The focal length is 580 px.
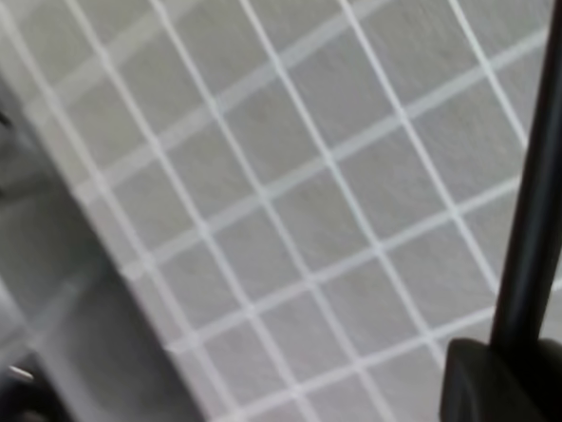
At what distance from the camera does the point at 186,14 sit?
25.6 centimetres

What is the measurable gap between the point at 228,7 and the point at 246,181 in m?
0.077

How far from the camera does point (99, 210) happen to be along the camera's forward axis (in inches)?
11.43

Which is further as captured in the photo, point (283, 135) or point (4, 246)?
point (4, 246)

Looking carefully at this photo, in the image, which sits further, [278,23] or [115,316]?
[115,316]

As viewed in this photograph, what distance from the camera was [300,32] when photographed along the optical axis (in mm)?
259

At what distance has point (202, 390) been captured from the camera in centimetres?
31.7

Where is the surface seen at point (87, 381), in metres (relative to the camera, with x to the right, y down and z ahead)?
(-0.117, 0.103, 0.347)

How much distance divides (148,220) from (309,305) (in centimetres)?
9.3

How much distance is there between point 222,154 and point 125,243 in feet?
0.232

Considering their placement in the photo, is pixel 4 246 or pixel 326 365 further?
pixel 4 246

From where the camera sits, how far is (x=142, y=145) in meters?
0.277

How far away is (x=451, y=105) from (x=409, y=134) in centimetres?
2.2

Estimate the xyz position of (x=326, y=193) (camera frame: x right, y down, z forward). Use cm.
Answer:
(2.2, -0.9, 28.3)

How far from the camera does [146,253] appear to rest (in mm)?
293

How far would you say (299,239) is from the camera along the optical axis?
0.946 feet

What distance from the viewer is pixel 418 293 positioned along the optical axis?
0.293m
